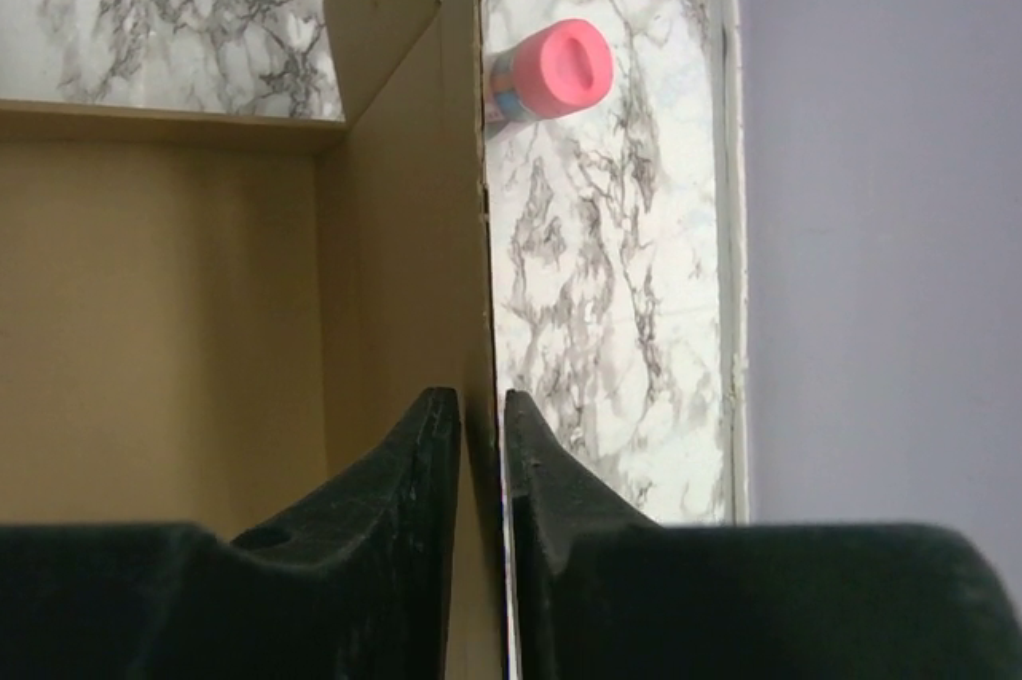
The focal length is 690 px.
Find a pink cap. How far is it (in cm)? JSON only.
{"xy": [560, 62], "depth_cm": 32.1}
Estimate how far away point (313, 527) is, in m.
0.071
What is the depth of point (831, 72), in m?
0.492
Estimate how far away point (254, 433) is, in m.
0.379
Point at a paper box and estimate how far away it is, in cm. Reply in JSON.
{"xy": [180, 289], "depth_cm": 35.8}
